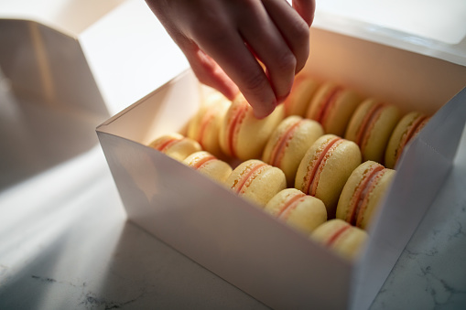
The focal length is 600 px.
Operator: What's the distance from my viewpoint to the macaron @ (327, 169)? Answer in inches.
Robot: approx. 14.6 inches
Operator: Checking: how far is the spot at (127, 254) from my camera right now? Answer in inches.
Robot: approx. 15.6 inches
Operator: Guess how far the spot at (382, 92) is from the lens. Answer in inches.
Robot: approx. 17.0 inches
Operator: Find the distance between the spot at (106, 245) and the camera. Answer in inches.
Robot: approx. 15.9 inches
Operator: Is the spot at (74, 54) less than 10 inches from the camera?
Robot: no
